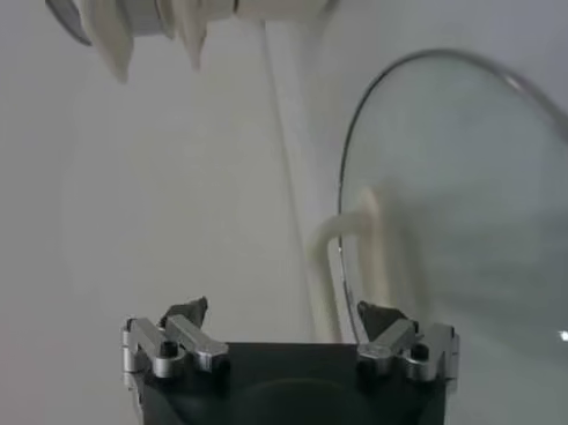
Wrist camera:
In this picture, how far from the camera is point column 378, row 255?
13.2 inches

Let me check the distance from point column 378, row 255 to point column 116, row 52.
10.1 inches

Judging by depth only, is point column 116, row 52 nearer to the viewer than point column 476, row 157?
no

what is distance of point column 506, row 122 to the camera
7.4 inches

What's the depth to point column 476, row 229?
8.6 inches

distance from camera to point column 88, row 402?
20.8 inches

